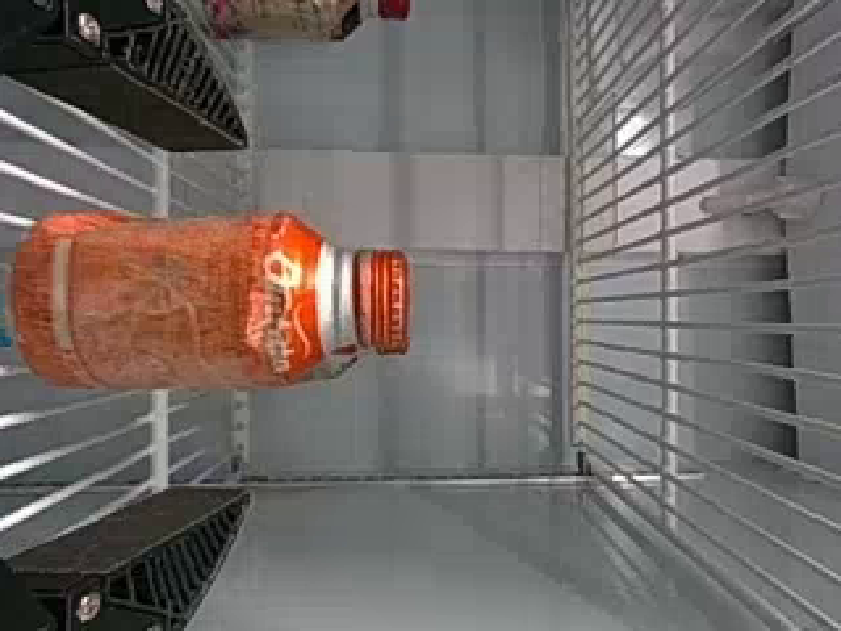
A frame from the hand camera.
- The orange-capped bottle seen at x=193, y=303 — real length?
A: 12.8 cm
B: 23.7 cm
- A
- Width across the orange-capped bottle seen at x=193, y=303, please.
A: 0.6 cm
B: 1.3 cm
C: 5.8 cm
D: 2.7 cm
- C
